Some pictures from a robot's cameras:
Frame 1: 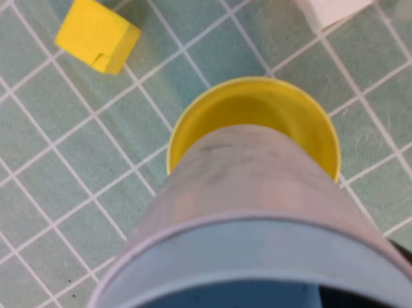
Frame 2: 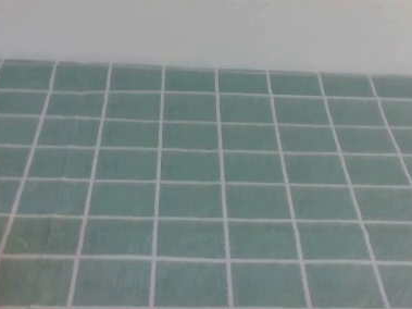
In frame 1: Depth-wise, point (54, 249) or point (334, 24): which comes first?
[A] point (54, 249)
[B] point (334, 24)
B
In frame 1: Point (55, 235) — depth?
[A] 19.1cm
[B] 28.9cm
B
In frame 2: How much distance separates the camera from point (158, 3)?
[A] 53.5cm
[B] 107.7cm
A
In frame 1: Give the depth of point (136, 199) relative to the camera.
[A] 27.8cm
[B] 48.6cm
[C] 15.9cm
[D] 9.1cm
A
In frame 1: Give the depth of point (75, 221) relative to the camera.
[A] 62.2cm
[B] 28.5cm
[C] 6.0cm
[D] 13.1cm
B
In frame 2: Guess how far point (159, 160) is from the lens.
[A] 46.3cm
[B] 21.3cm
A
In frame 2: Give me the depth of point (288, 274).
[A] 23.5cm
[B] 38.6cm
B
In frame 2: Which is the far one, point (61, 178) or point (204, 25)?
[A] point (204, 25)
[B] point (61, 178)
A
